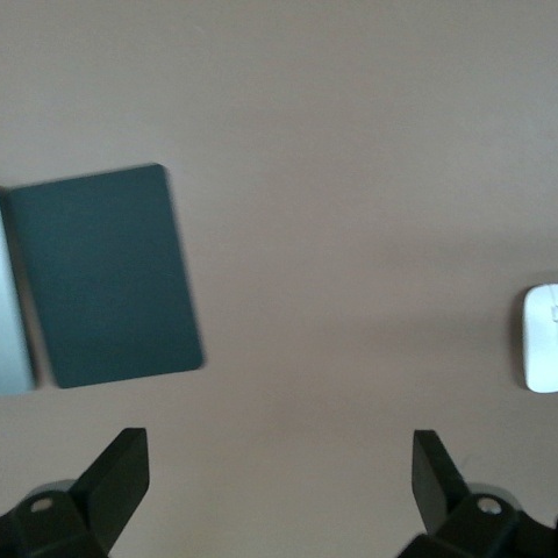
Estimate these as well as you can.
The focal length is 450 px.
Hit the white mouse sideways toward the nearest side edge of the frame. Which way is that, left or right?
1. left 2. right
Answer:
2.
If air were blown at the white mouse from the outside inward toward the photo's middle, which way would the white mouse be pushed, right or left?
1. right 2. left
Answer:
2.
